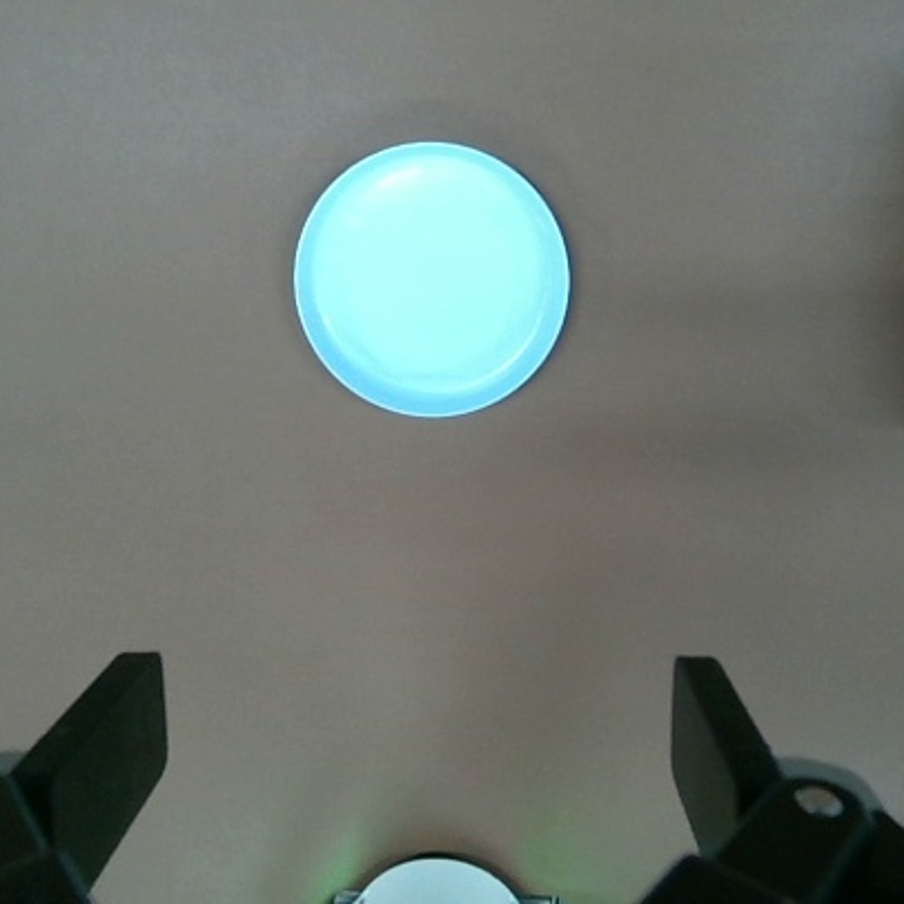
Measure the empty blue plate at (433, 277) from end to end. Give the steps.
Physical size: about 18.7 cm
Edges: (295, 280), (571, 280)
Size in pixels = 571 - 295 = 276 px
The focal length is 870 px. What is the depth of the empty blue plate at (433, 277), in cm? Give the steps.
Depth = focal length * physical size / size in pixels = 870 * 18.7 / 276 = 58.9 cm
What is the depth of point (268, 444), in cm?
62.9
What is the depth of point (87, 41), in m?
0.572
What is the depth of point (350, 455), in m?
0.629
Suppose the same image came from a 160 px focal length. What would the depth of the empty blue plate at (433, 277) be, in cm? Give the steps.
Depth = focal length * physical size / size in pixels = 160 * 18.7 / 276 = 10.8 cm
